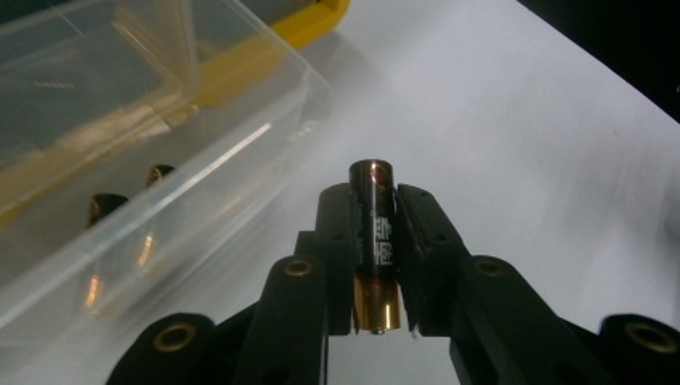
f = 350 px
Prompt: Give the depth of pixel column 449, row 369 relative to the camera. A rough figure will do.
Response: About 19 centimeters from the camera.

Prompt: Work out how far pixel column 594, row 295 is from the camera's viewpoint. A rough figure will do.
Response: It's about 24 centimeters away.

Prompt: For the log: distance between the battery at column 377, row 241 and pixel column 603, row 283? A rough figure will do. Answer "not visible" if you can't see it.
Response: It's about 25 centimeters.

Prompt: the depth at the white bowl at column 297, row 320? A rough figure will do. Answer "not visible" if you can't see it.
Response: not visible

